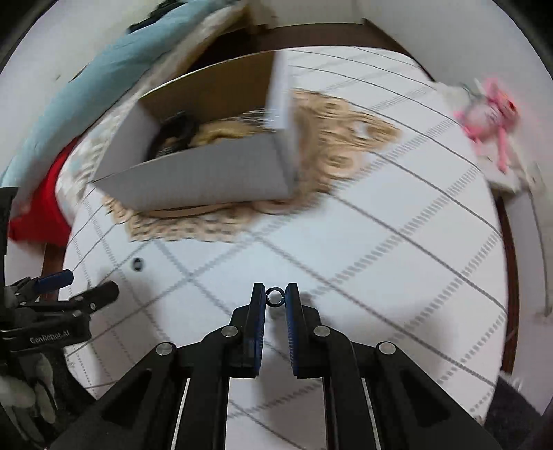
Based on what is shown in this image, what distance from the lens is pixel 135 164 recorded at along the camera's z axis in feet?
0.627

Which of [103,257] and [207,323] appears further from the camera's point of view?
[103,257]

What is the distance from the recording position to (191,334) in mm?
145

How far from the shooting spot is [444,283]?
0.115 metres

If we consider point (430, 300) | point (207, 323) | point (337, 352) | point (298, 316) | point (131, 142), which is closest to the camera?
point (337, 352)

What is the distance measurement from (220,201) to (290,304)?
11.0cm

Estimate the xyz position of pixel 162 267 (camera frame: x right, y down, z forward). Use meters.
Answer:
(-0.100, 0.028, 0.171)

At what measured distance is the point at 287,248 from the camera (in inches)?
5.96

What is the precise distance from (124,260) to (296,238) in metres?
0.181

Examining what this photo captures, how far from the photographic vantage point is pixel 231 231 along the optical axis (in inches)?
6.53

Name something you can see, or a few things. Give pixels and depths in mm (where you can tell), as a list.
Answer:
- white bench (397, 276): 127 mm
- small dark ring (276, 298)

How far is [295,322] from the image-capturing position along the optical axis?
82mm

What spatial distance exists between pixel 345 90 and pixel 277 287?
225mm

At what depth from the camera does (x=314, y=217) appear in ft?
0.508

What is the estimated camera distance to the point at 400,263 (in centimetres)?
12.9

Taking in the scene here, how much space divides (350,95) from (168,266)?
0.258 m

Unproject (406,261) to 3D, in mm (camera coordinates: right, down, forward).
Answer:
(92, 18, 128)

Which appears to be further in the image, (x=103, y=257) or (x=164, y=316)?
(x=103, y=257)
